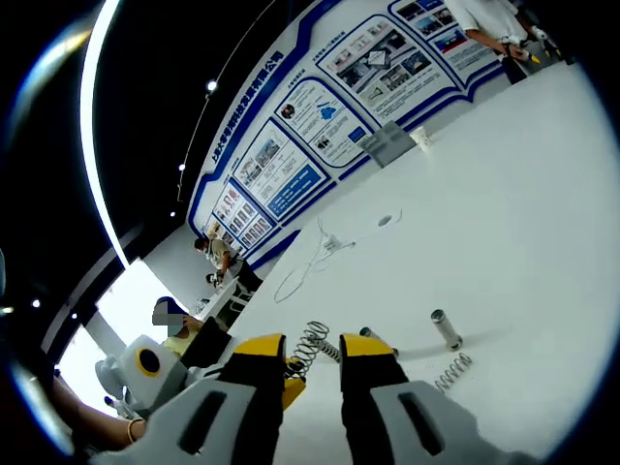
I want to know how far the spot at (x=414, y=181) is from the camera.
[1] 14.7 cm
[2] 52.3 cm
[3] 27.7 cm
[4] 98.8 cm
[2]
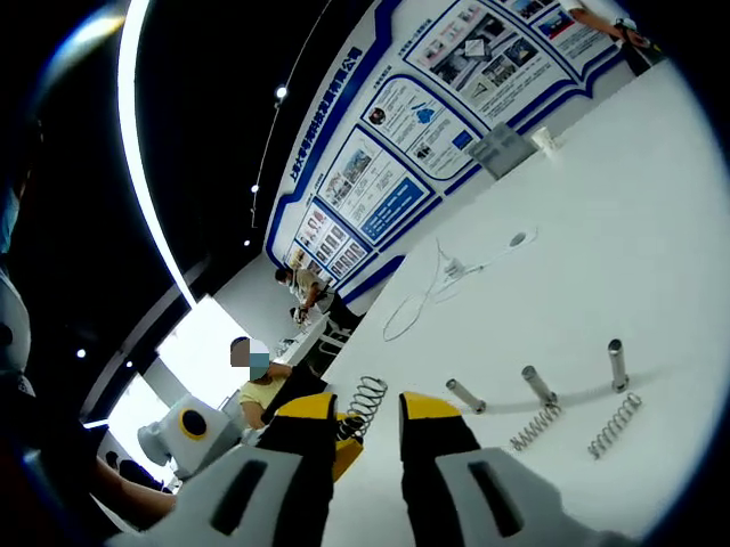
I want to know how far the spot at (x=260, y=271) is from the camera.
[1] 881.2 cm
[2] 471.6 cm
[2]
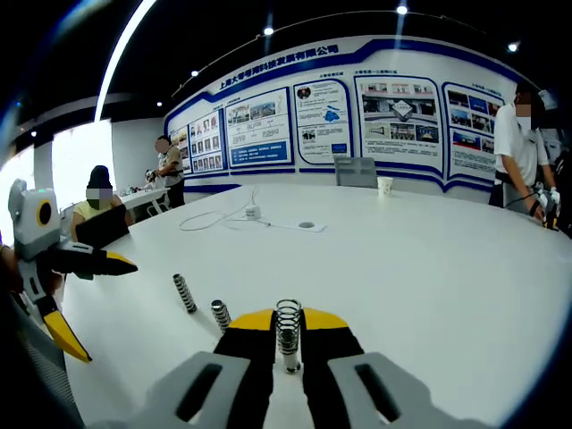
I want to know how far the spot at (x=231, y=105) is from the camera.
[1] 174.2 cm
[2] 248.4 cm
[2]
